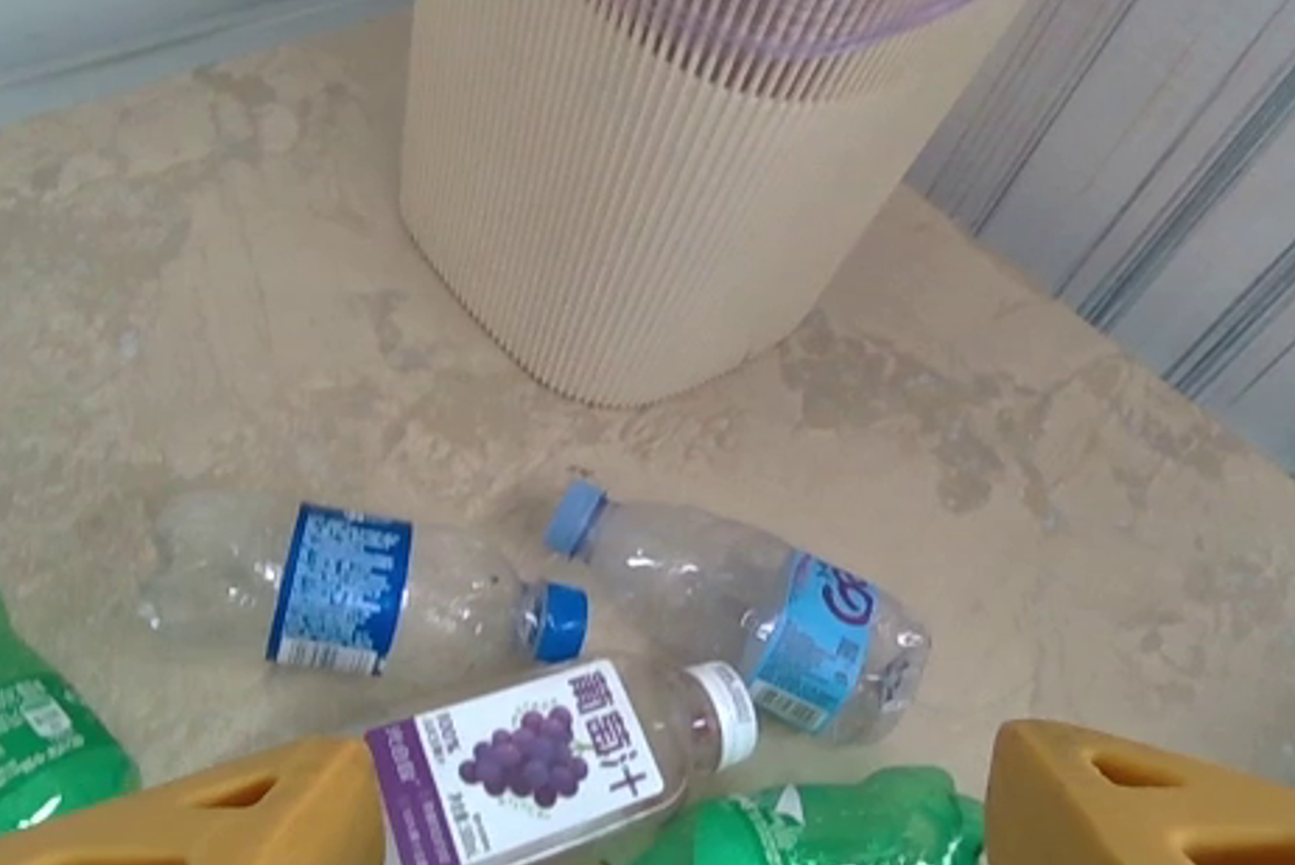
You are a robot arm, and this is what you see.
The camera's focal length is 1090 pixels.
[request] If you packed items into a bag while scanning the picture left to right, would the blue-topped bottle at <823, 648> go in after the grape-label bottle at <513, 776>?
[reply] yes
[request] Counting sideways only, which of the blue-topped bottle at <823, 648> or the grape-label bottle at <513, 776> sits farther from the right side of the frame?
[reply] the grape-label bottle
